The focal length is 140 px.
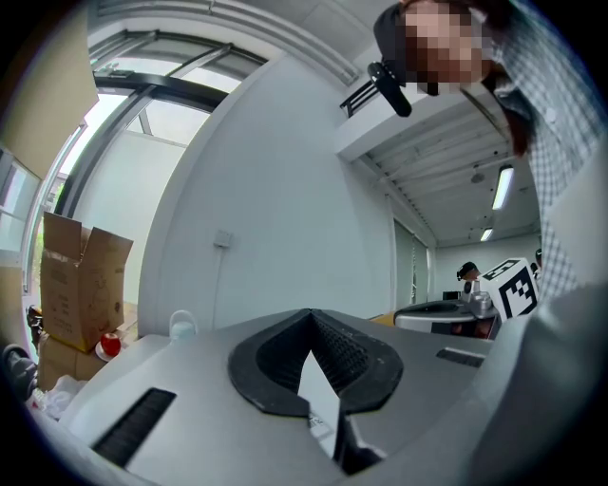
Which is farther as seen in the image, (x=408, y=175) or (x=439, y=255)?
(x=439, y=255)

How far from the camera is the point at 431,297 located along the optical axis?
3568 millimetres

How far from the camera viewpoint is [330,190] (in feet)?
3.96

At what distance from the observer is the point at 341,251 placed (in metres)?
1.17

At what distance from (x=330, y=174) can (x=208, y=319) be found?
1404 millimetres

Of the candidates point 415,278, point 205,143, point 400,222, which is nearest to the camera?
point 205,143

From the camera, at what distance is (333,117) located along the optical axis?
153.9cm

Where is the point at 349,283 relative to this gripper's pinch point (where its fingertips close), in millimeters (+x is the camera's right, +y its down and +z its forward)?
(353, 309, 1063)

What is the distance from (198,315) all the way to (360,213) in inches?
61.28

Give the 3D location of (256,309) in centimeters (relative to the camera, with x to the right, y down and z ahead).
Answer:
(-28.0, 37.9, 72.0)

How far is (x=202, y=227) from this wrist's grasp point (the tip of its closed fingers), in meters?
0.76

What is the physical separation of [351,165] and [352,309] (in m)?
1.53

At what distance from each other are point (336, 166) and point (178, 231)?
55.00 inches

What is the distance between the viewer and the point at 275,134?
3.151 ft

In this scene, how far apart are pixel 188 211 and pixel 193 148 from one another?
0.38 m

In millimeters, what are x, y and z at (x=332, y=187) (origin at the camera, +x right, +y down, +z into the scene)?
(235, -488, 1237)

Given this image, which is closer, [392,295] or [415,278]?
[392,295]

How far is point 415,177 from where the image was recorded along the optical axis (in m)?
1.78

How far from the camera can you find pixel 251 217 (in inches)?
30.98

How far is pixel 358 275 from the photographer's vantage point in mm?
1264

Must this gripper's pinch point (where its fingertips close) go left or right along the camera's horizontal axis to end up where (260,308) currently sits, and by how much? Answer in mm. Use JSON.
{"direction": "left", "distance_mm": 266}

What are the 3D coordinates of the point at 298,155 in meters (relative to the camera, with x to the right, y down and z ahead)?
(-0.067, -0.703, 1.062)

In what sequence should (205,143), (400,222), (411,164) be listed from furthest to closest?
(400,222) → (411,164) → (205,143)

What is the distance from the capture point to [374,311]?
4.472ft

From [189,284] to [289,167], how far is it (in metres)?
0.97

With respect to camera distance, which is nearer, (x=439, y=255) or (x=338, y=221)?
(x=338, y=221)

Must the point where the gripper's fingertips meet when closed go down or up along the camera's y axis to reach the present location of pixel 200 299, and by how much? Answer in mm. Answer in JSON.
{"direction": "down", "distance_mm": 231}
